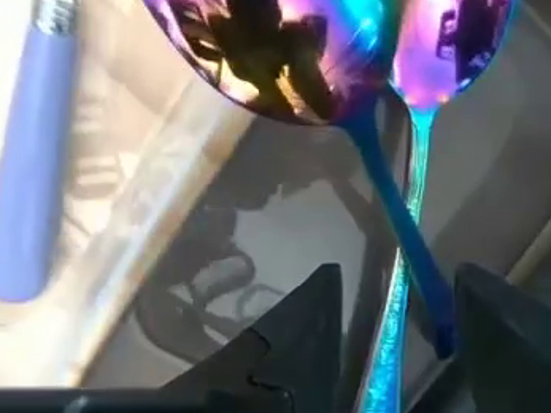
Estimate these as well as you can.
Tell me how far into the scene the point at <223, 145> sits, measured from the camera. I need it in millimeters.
Roughly 185 millimeters from the viewpoint.
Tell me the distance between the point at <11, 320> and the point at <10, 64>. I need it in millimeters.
Looks like 86 millimeters.
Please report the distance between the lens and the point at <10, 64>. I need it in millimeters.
Close to 171 millimeters.
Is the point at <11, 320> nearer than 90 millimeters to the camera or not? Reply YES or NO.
NO
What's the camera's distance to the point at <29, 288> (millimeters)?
Roughly 187 millimeters.
